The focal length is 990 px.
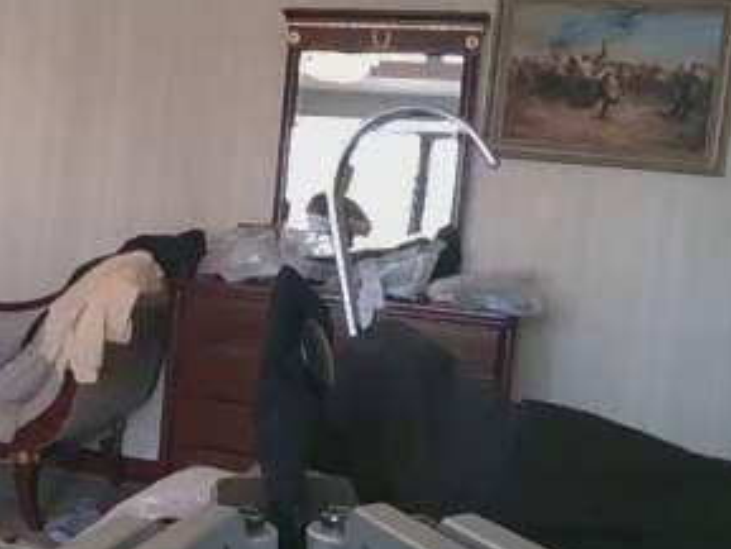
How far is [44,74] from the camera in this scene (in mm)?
4009

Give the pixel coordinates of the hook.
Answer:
[337,221]

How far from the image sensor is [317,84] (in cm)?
373.9

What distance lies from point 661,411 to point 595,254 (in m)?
0.59

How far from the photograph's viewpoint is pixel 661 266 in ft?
11.84

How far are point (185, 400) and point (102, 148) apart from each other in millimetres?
1197

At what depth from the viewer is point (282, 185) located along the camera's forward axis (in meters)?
3.77

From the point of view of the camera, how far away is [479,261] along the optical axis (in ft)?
12.20

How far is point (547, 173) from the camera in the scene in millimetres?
3663

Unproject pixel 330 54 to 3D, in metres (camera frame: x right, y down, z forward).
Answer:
(-0.139, -0.826, 3.725)

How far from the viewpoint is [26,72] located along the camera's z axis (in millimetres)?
4024

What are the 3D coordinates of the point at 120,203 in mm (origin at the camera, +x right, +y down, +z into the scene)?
(-1005, -291, 3964)

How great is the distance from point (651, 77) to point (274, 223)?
4.680ft

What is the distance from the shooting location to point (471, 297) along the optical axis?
10.717 feet

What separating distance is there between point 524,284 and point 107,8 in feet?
6.63
